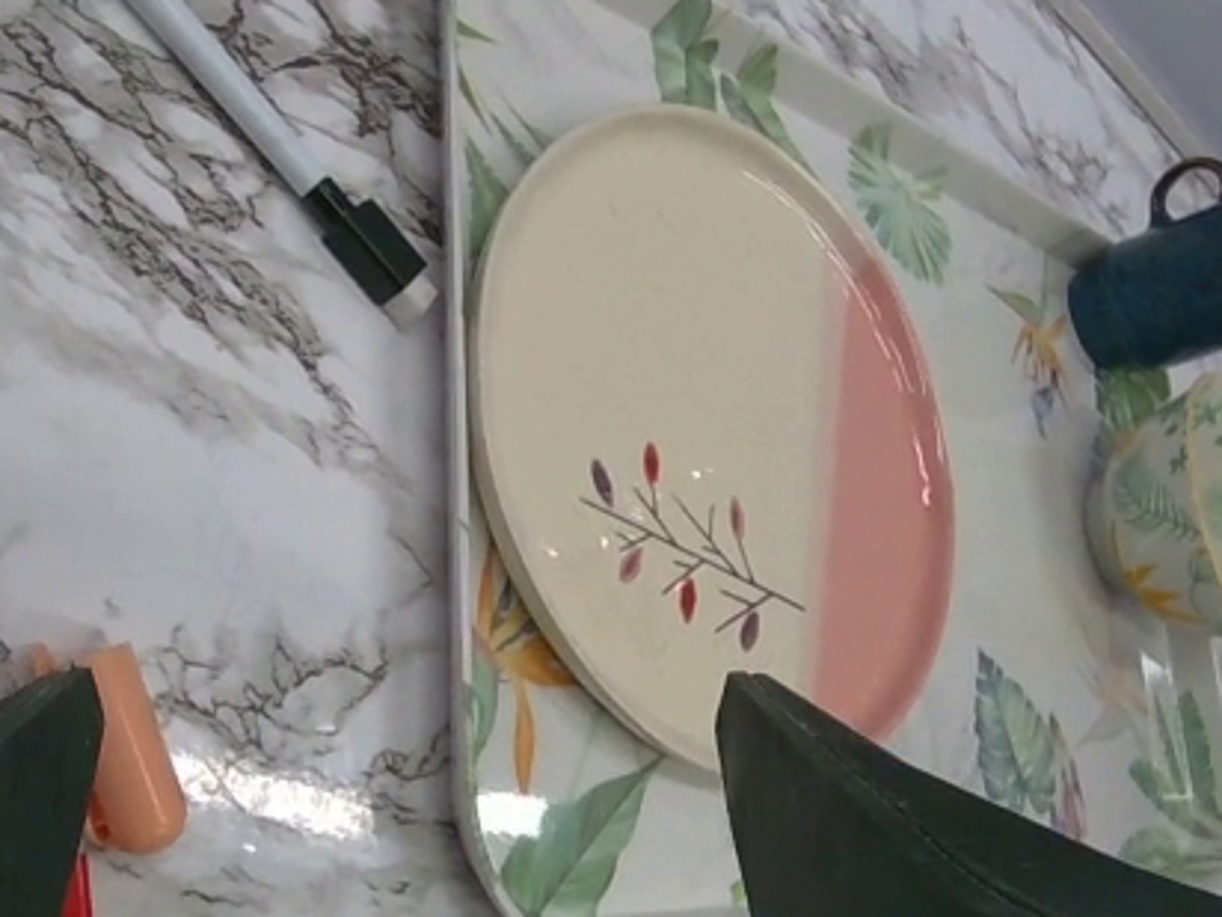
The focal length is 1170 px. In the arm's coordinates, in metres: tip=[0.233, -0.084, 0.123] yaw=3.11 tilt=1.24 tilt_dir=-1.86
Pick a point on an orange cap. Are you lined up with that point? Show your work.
Orange cap: at (137, 787)
Where the gripper would land if it went straight down: (136, 763)
Offset right in the image ≈ 0.001 m
Offset up in the image ≈ -0.005 m
Image right, in the arm's axes = (cos(yaw), sin(yaw)) = (cos(3.11), sin(3.11)) = (-1.000, 0.032)
Image up, in the arm's axes = (-sin(yaw), cos(yaw)) = (-0.032, -1.000)
Move = offset right · image right + offset up · image up = 0.001 · (-1.000, 0.032) + (-0.005) · (-0.032, -1.000) = (-0.001, 0.005) m
Goal = tip + move = (0.233, -0.084) + (-0.001, 0.005) = (0.232, -0.079) m
Distance to move = √((-0.001)² + 0.005²) = 0.005 m
Lined up (within 0.02 m)? 0.005 < 0.02, so yes
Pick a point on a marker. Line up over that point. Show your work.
Marker: at (363, 238)
Where the gripper would land if it went straight down: (136, 763)
Offset right in the image ≈ 0.051 m
Offset up in the image ≈ 0.132 m
Image right, in the arm's axes = (cos(yaw), sin(yaw)) = (cos(3.11), sin(3.11)) = (-1.000, 0.032)
Image up, in the arm's axes = (-sin(yaw), cos(yaw)) = (-0.032, -1.000)
Move = offset right · image right + offset up · image up = 0.051 · (-1.000, 0.032) + 0.132 · (-0.032, -1.000) = (-0.055, -0.130) m
Goal = tip + move = (0.233, -0.084) + (-0.055, -0.130) = (0.178, -0.214) m
Distance to move = √((-0.055)² + (-0.130)²) = 0.141 m
Already lined up (within 0.02 m)? 0.141 ≥ 0.02, so no
